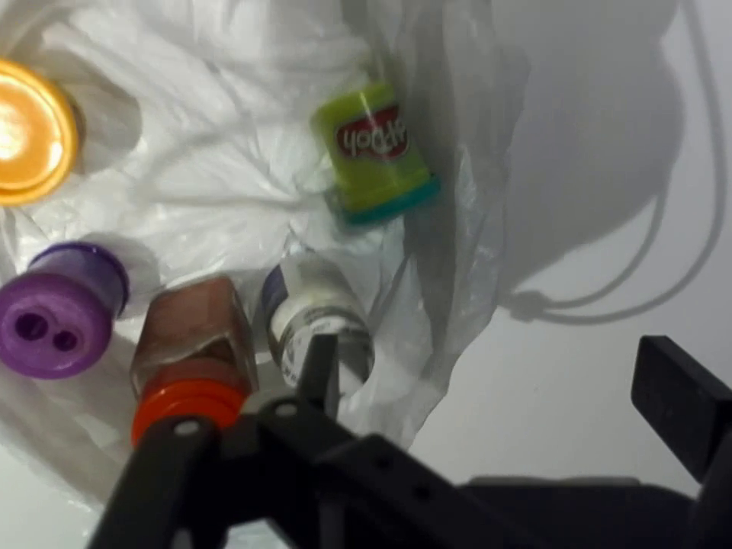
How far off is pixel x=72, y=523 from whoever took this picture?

About 32.5 cm.

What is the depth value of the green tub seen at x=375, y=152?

About 24.8 cm.

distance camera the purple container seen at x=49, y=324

About 22.6 cm.

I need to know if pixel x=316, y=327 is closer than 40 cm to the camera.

Yes.

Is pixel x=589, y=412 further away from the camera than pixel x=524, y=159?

Yes.

